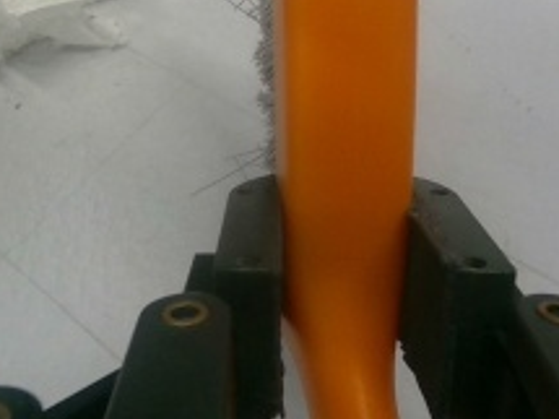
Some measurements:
Input: Camera distance of the spot at [9, 63]?
A: 6.1 centimetres
B: 11.9 centimetres
C: 23.5 centimetres
Output: C
Input: distance camera the spot at [22, 282]
A: 18.1 centimetres
B: 3.8 centimetres
C: 8.3 centimetres
Output: A
Input: I want to know how far the spot at [487, 266] is from the camera.
A: 7.6 centimetres
B: 12.2 centimetres
Output: A
Input: Is it the spot at [170, 204] or the spot at [396, 48] that's closer to the camera?
A: the spot at [396, 48]
B: the spot at [170, 204]
Output: A
Input: Figure out the depth difference between the spot at [165, 87] and the closer spot at [438, 409]
A: 7.0 centimetres
B: 13.8 centimetres
C: 27.2 centimetres
D: 3.5 centimetres
Output: B
Input: What is the Euclidean distance between the spot at [487, 266] and the spot at [396, 48]?
A: 3.6 centimetres
B: 1.8 centimetres
Output: A
